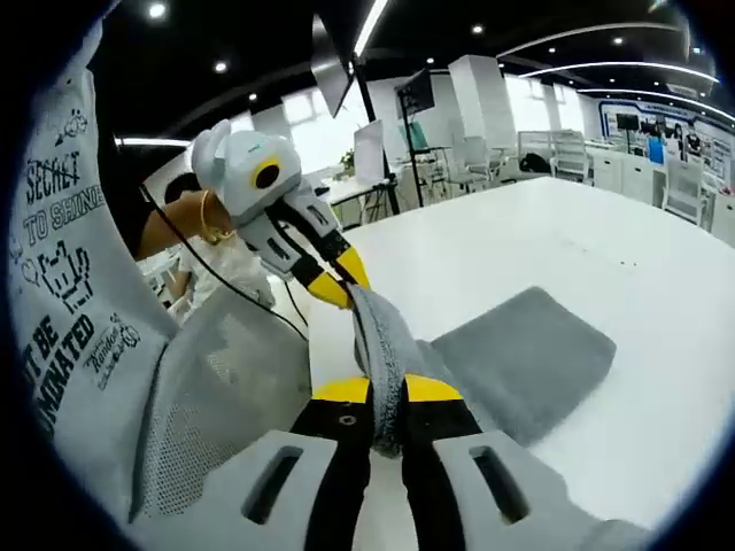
Are the camera and the table seen at column 517, row 241 separated by more than 34cm? Answer yes or no.
yes
What's the distance to the point at column 286, row 202 from the camera position, in centimetres? Digits only.
21.0
What distance is the bunched towel seen at column 528, row 346 from the camera at, in centimetres? Digits only.
25.8
What is the depth value of the point at column 534, row 366, in centimetres? Digits only.
22.9
Between the point at column 450, row 110 and the point at column 519, row 253, which is further from where the shot was taken?
point at column 450, row 110
